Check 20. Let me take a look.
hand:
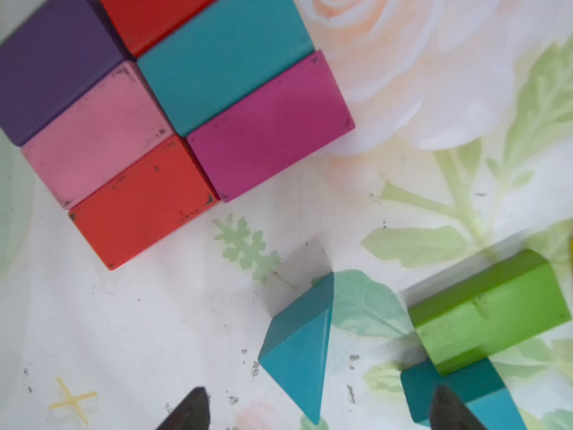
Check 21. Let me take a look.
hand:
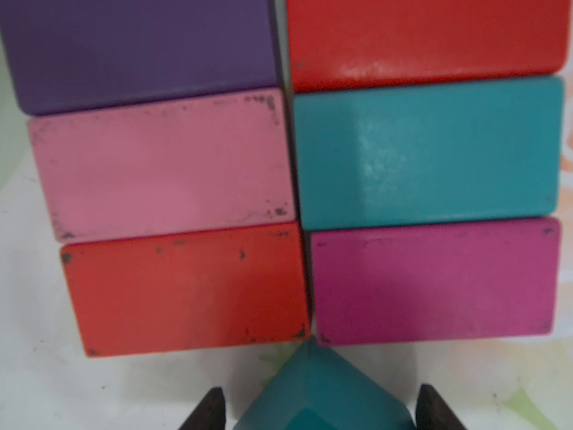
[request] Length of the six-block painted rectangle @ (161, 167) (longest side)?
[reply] about 2.4 in
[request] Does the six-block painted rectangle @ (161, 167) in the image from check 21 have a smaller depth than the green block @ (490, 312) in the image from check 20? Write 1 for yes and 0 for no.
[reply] 1
